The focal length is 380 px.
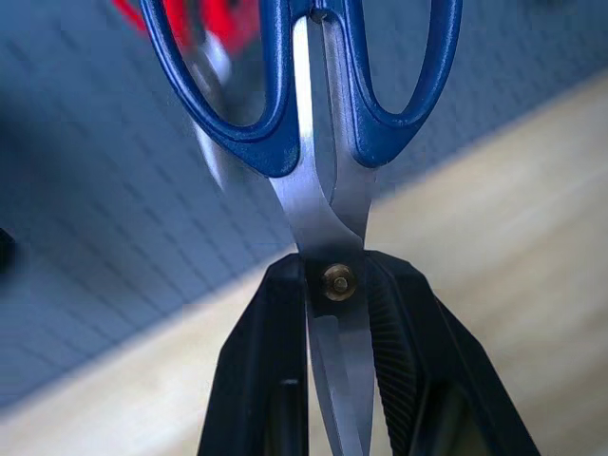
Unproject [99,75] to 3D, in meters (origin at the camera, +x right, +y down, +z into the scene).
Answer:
(-0.107, -0.082, 0.194)

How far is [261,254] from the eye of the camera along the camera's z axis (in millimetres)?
321

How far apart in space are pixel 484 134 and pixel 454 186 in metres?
0.06

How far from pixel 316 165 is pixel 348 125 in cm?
1.2

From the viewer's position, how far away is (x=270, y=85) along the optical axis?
0.08 metres

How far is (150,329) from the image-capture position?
12.86 inches

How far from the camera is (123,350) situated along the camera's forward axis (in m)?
0.33

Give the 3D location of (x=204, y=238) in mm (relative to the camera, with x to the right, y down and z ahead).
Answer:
(-76, 7, 288)

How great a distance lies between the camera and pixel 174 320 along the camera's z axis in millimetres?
330

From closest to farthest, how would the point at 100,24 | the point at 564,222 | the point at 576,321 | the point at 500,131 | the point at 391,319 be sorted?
the point at 391,319, the point at 100,24, the point at 576,321, the point at 564,222, the point at 500,131

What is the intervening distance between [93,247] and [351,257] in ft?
0.74

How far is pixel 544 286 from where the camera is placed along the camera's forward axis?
263 millimetres

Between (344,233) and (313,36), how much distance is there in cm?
4.6

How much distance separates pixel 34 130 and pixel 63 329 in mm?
167

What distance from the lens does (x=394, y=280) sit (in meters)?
0.08

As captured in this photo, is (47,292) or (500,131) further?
(500,131)

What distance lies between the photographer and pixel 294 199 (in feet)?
0.29

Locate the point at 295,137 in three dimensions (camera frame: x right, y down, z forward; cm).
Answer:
(-0.2, -2.1, 8.4)

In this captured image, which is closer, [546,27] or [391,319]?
[391,319]

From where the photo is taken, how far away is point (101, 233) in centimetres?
25.1

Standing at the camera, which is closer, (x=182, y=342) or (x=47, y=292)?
(x=47, y=292)

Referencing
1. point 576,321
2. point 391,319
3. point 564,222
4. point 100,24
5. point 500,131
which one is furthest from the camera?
point 500,131

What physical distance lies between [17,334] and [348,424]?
0.29 meters
